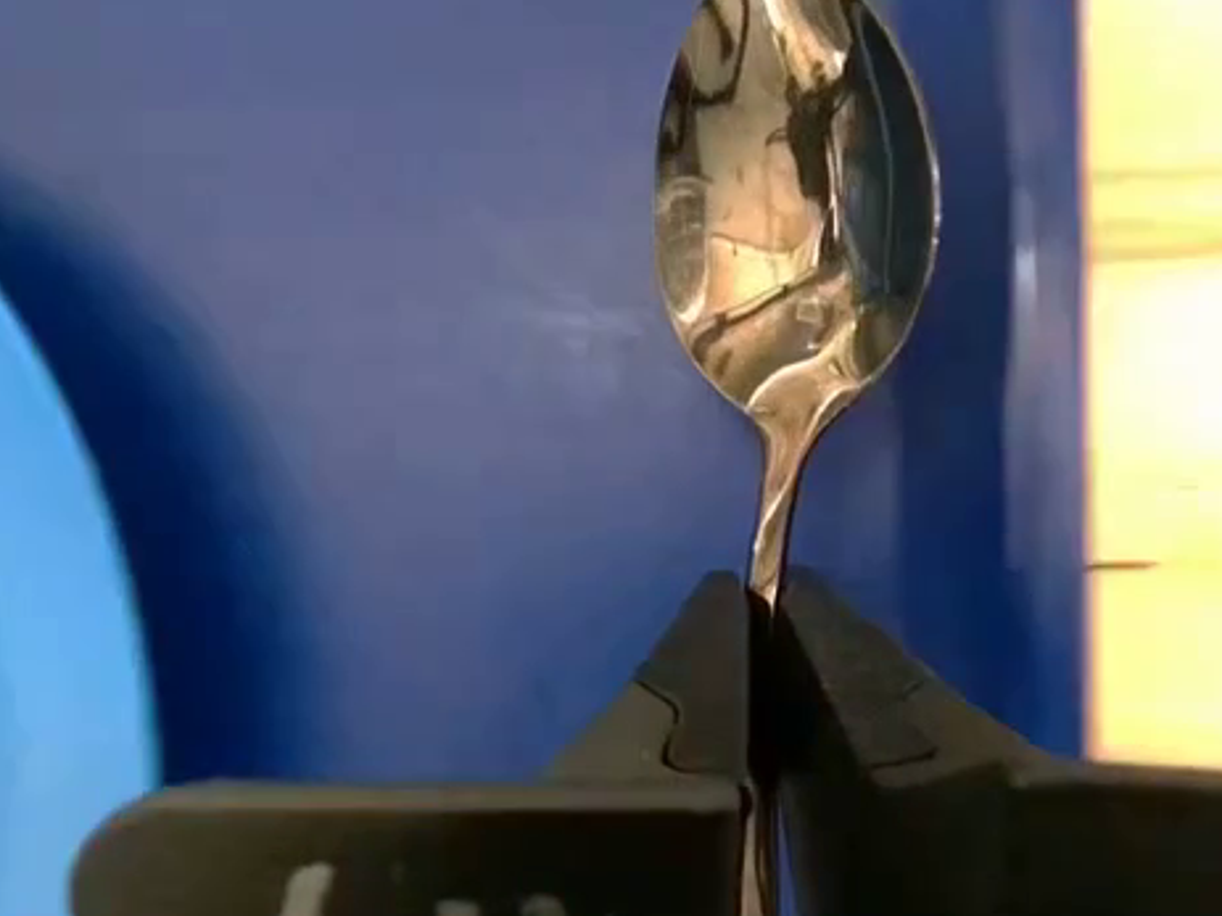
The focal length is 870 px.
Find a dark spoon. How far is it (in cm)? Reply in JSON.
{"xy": [795, 196], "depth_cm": 10.1}
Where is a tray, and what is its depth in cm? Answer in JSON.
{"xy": [967, 539], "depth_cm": 12.2}
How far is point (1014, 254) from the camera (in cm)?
12.2
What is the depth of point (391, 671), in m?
0.143
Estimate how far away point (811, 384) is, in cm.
10.2
